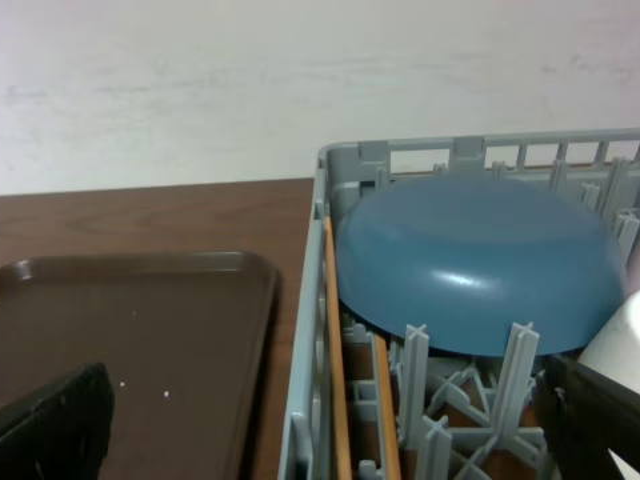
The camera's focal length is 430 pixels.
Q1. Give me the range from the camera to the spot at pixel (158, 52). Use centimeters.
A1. roughly 53.9 cm

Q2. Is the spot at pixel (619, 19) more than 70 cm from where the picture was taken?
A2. no

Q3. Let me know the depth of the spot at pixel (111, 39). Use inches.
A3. roughly 20.9 in

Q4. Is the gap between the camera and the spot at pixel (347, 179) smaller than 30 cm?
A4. no

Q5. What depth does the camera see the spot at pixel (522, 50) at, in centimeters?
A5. roughly 53.4 cm

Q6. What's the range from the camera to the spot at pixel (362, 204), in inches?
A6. roughly 12.7 in

